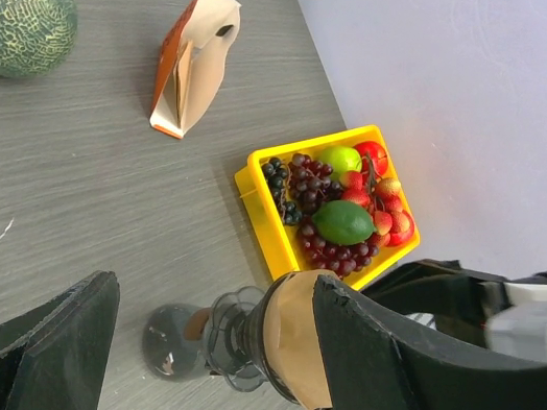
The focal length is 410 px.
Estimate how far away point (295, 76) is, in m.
0.78
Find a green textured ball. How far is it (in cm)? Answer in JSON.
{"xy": [15, 23], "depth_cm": 35.4}
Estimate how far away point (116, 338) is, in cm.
44.7
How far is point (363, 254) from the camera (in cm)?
65.5
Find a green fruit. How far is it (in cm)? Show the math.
Position in the image: (343, 223)
Edges: (324, 203), (361, 241)
Span in the image = √((361 − 324)² + (241 − 203)²) = 53 px
Physical span ≈ 7.8 cm
Depth = focal length × physical span ÷ span in the image = 410 × 7.8 ÷ 53 = 60.3 cm
